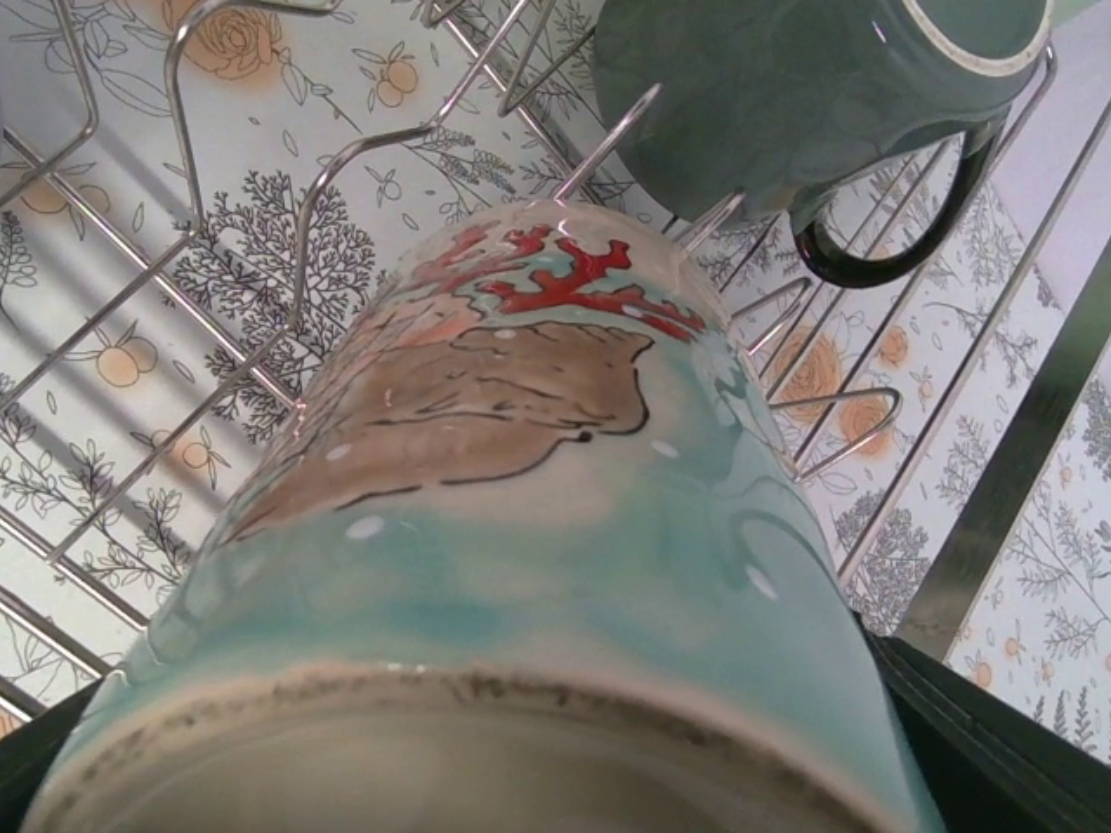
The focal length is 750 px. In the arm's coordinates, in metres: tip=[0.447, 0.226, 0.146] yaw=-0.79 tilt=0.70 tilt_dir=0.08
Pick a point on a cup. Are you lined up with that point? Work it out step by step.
Cup: at (504, 629)
Where the gripper would land if lowered vertically: (514, 688)
Error right in the image ≈ -0.020 m
Error up in the image ≈ 0.015 m
Image right, in the arm's axes = (cos(yaw), sin(yaw)) = (cos(-0.79), sin(-0.79)) = (0.704, -0.710)
Image up, in the arm's axes = (-sin(yaw), cos(yaw)) = (0.710, 0.704)
Move = error right · image right + error up · image up = -0.020 · (0.704, -0.710) + 0.015 · (0.710, 0.704) = (-0.003, 0.025) m
New position = tip + move = (0.447, 0.226) + (-0.003, 0.025) = (0.444, 0.251) m
Distance to move = √((-0.003)² + 0.025²) = 0.025 m
Lined up (within 0.02 m)? 0.025 ≥ 0.02, so no
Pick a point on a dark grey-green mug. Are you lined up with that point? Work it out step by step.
Dark grey-green mug: at (816, 87)
Where the gripper would land if lowered vertically: (514, 688)
Error right in the image ≈ 0.098 m
Error up in the image ≈ 0.119 m
Image right, in the arm's axes = (cos(yaw), sin(yaw)) = (cos(-0.79), sin(-0.79)) = (0.704, -0.710)
Image up, in the arm's axes = (-sin(yaw), cos(yaw)) = (0.710, 0.704)
Move = error right · image right + error up · image up = 0.098 · (0.704, -0.710) + 0.119 · (0.710, 0.704) = (0.153, 0.014) m
New position = tip + move = (0.447, 0.226) + (0.153, 0.014) = (0.600, 0.240) m
Distance to move = √(0.153² + 0.014²) = 0.154 m
Lined up (within 0.02 m)? 0.154 ≥ 0.02, so no
